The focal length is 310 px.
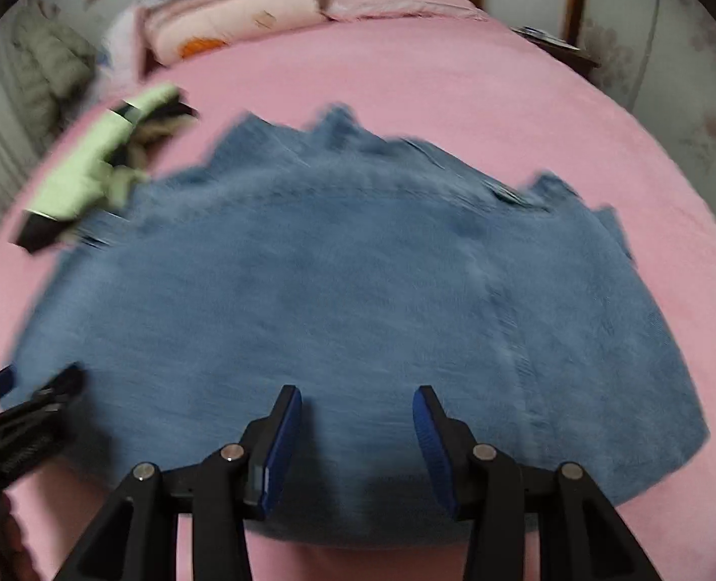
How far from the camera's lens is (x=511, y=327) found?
16.5cm

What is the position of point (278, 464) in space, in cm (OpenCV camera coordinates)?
(-2.2, 4.8, 7.4)

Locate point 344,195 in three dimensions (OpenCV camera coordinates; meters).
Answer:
(-0.010, -0.070, 0.220)

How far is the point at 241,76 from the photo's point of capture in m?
0.489

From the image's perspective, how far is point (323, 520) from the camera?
0.101 meters

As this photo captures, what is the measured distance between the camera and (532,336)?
0.523ft

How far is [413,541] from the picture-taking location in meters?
0.096

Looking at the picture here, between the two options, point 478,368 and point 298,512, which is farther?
point 478,368

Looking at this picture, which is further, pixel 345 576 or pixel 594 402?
pixel 594 402

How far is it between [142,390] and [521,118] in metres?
0.469

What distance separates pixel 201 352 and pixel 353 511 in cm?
11.4

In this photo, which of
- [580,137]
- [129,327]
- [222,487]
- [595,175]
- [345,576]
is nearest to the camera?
[222,487]

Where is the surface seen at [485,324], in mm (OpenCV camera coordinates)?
(74, 19, 167)

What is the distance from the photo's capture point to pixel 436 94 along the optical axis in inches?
13.83

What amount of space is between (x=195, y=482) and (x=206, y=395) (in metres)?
0.087

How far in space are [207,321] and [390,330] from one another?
0.107 m

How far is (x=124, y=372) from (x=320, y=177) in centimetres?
19.1

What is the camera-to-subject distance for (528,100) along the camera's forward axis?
352mm

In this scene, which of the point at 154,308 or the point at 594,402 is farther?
the point at 154,308

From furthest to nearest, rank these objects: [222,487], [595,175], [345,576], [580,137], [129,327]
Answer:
1. [580,137]
2. [595,175]
3. [129,327]
4. [345,576]
5. [222,487]

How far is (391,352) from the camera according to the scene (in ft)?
0.515

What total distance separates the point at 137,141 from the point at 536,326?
0.468m

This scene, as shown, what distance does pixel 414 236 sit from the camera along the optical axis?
0.663ft
